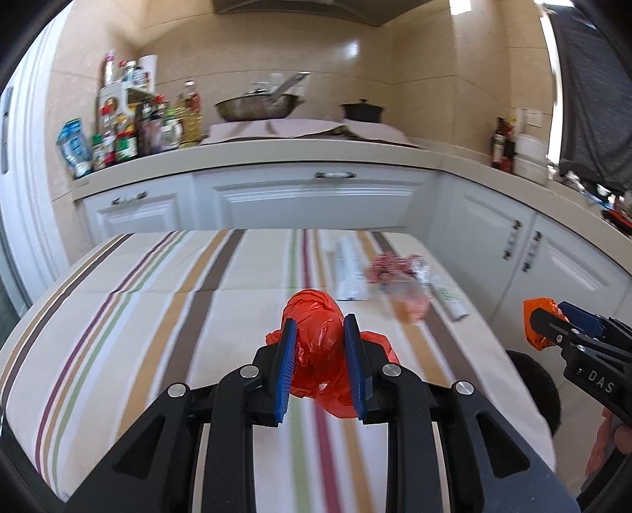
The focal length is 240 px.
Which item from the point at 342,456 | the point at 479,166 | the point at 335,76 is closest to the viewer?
the point at 342,456

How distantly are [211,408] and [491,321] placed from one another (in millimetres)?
818

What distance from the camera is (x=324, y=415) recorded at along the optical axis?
16.9cm

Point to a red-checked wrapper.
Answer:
(386, 270)

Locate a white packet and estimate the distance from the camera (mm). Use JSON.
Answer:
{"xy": [347, 272], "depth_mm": 329}

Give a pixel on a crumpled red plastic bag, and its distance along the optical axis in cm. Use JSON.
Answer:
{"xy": [316, 344], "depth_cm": 10.9}

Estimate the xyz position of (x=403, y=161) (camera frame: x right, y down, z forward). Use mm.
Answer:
(265, -325, 680)

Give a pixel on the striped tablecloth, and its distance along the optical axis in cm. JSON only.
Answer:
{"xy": [158, 316], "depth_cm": 25.1}

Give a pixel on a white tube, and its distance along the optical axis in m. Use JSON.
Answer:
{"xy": [450, 302], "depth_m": 0.282}

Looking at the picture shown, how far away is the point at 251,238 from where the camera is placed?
0.451 meters

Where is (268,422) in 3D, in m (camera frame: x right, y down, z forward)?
(-0.016, 0.048, 0.062)

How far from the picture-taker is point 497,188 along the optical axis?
1.716 feet

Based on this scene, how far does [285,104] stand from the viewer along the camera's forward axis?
2.266 feet

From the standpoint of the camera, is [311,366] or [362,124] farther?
[362,124]

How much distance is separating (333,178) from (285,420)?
60.9 cm

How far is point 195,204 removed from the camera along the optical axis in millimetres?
580

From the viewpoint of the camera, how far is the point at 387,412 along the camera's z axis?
0.063 m

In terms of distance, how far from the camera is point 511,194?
1.582 feet

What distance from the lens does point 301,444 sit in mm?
145

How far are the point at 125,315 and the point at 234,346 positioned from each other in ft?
0.569

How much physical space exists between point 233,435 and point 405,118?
132.2 cm

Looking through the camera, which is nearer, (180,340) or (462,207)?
(180,340)
